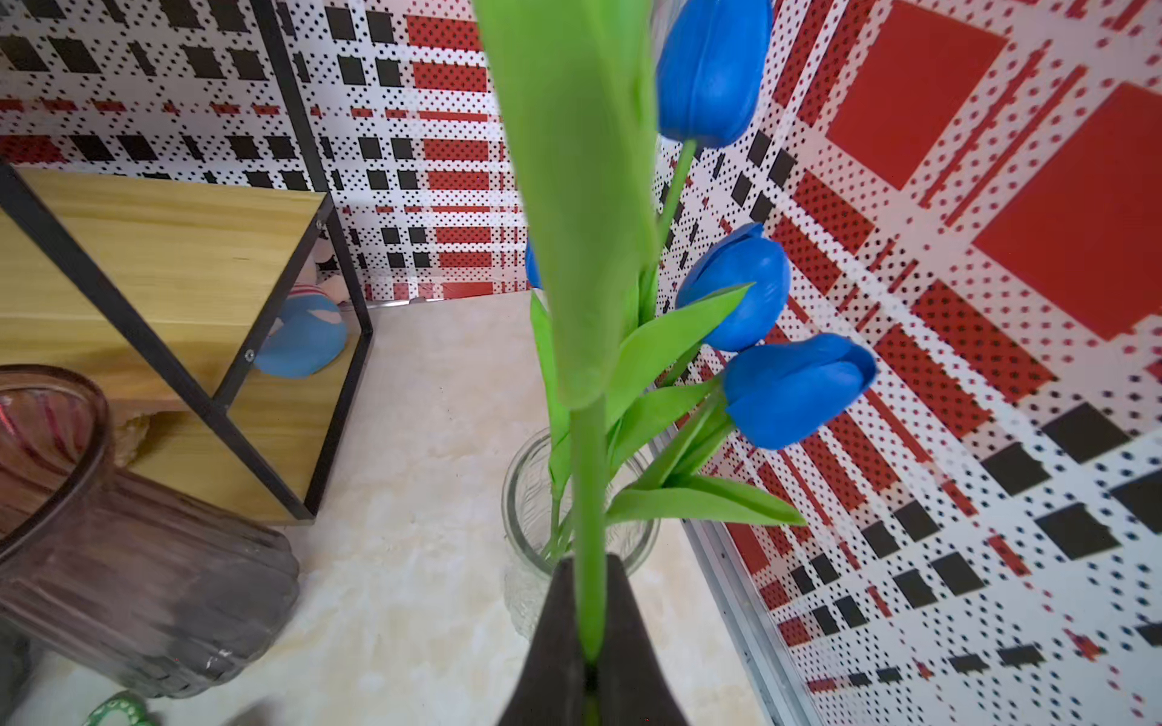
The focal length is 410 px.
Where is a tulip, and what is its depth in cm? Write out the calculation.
Pixel: (744, 258)
Opposite edges: (703, 254), (774, 325)
Size in pixels = √((774 - 703)² + (325 - 254)²) = 100 px
Real size ≈ 3.3 cm
Depth = focal length · real size / size in pixels = 410 · 3.3 / 100 = 13.5 cm
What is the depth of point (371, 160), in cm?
43.5
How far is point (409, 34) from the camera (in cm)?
36.6
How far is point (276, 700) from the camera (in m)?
0.282
